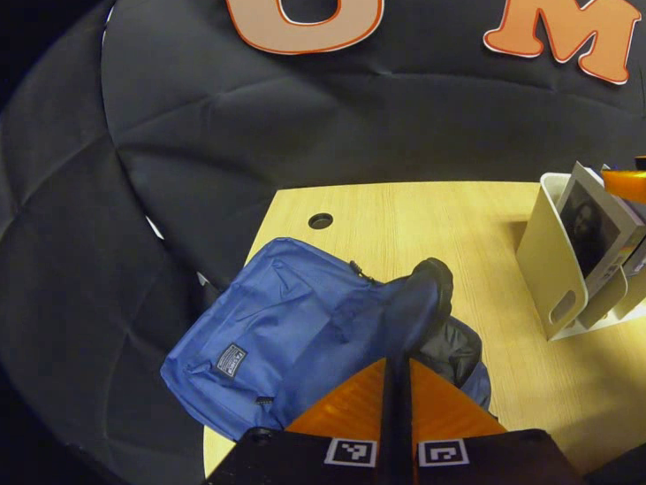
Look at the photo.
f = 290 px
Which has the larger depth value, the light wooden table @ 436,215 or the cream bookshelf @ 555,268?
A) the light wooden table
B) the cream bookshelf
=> A
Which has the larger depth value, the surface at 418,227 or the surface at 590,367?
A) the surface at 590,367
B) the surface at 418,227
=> B
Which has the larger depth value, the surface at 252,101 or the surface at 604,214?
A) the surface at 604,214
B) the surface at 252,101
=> B
